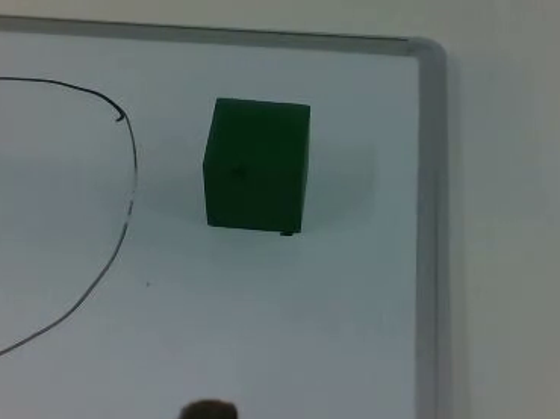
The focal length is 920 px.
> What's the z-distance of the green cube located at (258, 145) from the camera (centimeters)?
45.6 cm
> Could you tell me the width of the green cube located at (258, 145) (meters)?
0.050 m
